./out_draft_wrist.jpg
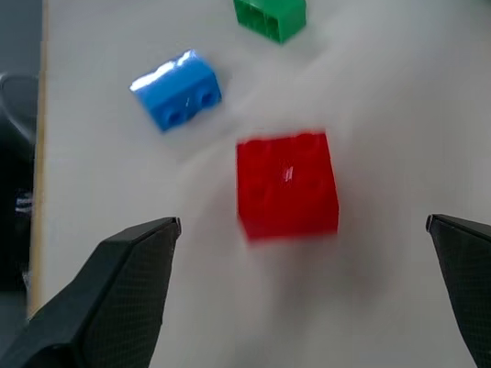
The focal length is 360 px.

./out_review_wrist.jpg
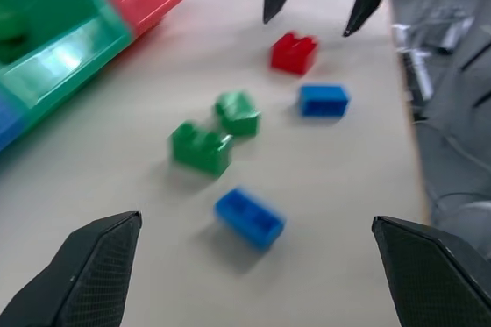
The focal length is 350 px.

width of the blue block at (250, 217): 20 mm
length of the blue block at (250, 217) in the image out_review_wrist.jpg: 35 mm
